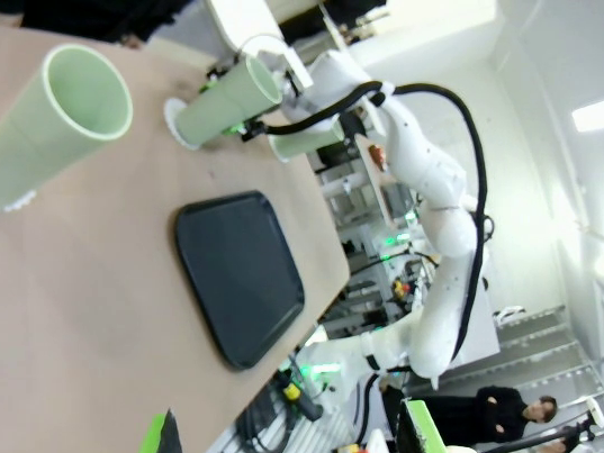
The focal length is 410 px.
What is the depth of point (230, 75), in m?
0.578
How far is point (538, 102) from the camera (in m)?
3.289
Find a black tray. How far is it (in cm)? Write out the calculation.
Pixel: (233, 250)
Edges: (213, 200), (271, 345)
Size in pixels = √((271 − 213)² + (345 − 200)²) = 156 px
Actual size ≈ 26.4 cm
Depth = focal length × actual size ÷ size in pixels = 410 × 26.4 ÷ 156 = 69.4 cm
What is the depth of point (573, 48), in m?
2.246
